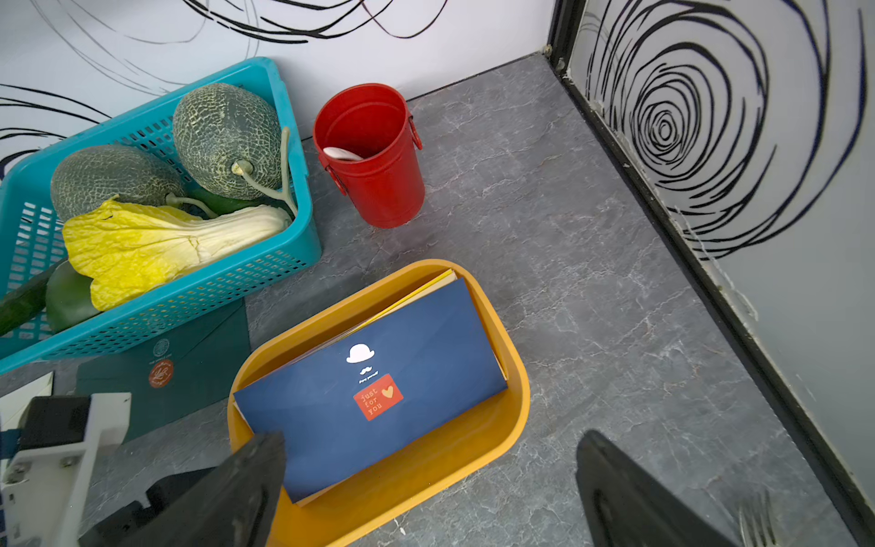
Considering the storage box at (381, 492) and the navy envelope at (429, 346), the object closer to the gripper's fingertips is the navy envelope.
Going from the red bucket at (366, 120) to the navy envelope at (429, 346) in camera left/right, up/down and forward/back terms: 0.071m right, 0.221m down and 0.069m back.
